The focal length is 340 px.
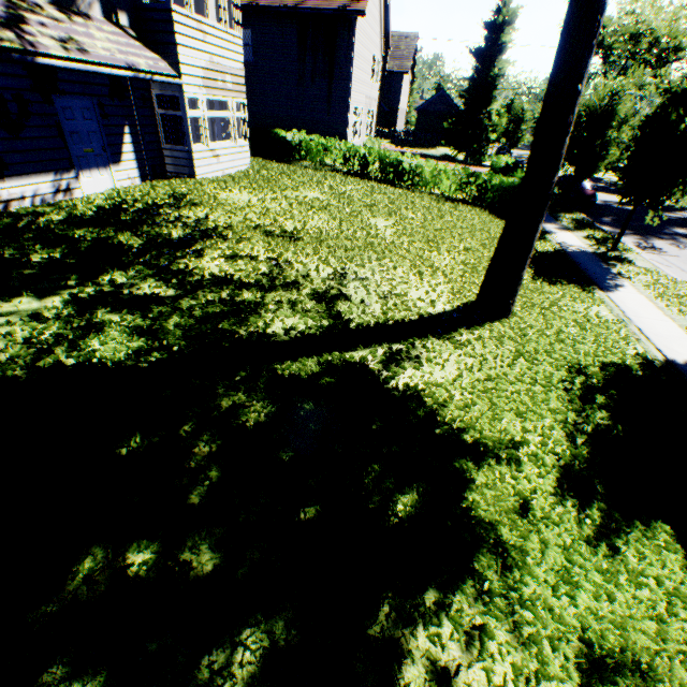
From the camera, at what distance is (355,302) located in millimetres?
6887

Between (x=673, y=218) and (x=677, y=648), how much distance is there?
28.0 meters

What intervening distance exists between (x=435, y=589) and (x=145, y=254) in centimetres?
726

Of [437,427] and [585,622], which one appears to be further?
[437,427]

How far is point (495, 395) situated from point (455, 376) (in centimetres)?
66

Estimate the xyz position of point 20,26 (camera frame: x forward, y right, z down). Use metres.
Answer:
(6.68, -6.27, -6.17)

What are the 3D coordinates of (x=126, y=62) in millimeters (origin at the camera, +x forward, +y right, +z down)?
(8578, -5428, -7010)

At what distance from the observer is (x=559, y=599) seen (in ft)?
10.0

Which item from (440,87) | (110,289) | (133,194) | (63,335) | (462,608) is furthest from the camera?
(440,87)

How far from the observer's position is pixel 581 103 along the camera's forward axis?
2273 cm

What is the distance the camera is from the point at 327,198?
1370cm

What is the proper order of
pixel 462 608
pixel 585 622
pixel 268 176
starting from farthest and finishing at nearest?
pixel 268 176 > pixel 585 622 > pixel 462 608

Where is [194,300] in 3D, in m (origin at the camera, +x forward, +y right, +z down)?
(5.75, -2.49, -0.73)

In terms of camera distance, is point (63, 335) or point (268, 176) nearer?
point (63, 335)

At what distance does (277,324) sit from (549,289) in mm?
8233

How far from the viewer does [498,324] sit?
24.1 feet

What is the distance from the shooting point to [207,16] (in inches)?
501

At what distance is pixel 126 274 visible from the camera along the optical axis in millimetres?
5941

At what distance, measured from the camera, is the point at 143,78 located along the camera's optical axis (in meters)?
8.85

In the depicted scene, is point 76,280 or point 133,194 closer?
point 76,280

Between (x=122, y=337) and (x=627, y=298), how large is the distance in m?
12.5

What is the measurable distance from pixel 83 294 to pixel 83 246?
6.52ft

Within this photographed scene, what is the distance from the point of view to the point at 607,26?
1928 inches
